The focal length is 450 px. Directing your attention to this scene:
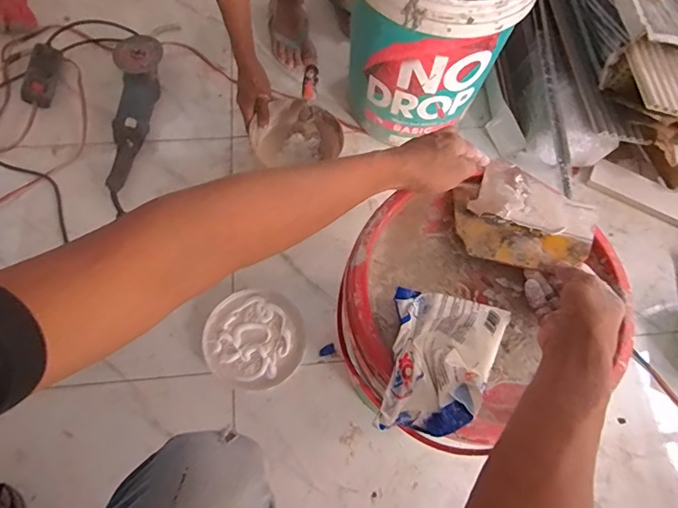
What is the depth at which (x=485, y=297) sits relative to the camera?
49.0 centimetres

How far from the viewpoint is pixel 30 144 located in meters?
0.933

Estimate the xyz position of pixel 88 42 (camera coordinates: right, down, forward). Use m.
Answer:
(-0.562, -0.474, 1.018)

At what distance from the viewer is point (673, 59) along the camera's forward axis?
862mm

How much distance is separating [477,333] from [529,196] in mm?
184

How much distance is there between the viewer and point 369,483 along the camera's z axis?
0.739 metres

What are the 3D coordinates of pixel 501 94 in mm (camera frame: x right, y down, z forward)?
(351, -346, 983)

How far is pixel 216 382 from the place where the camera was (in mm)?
782

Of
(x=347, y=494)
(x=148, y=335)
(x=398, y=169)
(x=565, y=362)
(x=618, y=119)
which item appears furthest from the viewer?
(x=618, y=119)

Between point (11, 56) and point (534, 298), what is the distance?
1.177 metres

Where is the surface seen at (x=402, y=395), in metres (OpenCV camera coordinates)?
(0.058, 0.131, 0.418)

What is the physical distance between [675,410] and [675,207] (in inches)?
16.39

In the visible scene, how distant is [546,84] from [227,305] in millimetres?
761

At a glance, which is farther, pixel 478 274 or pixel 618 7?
pixel 618 7

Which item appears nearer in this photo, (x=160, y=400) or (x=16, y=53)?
(x=160, y=400)

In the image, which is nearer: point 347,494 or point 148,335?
point 347,494

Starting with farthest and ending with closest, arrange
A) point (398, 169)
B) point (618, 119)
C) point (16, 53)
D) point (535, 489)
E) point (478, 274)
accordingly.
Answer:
point (16, 53) → point (618, 119) → point (478, 274) → point (398, 169) → point (535, 489)

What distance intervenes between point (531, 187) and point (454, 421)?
28.1 centimetres

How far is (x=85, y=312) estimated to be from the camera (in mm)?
249

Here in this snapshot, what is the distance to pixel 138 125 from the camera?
90.9 centimetres

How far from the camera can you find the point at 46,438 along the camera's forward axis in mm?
730

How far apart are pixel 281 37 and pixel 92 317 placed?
3.132 feet

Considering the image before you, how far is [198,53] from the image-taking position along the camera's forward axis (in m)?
1.052
